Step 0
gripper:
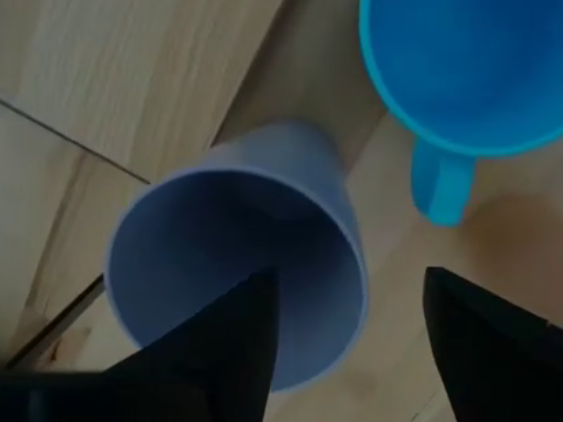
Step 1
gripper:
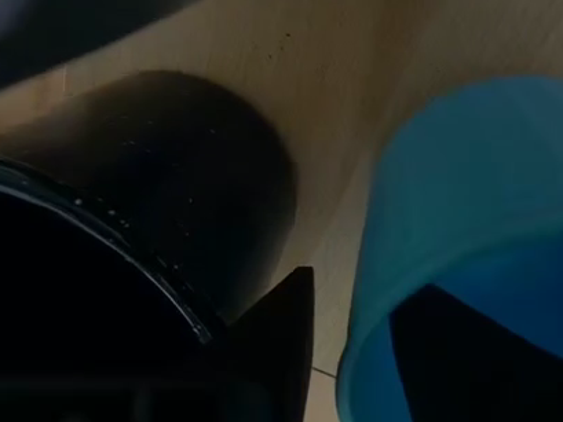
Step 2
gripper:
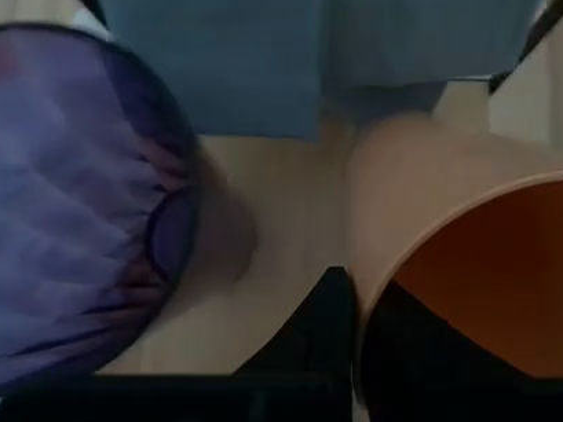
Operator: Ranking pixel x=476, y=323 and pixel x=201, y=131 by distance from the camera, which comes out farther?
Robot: Pixel x=201, y=131
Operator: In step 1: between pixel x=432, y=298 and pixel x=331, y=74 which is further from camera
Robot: Pixel x=331, y=74
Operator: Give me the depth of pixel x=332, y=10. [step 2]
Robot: About 15.1 cm
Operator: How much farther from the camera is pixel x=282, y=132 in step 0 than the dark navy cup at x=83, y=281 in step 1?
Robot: 3.6 cm
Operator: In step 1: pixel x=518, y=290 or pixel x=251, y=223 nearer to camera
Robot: Pixel x=251, y=223
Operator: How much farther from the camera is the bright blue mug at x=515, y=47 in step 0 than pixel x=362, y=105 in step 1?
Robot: 5.3 cm
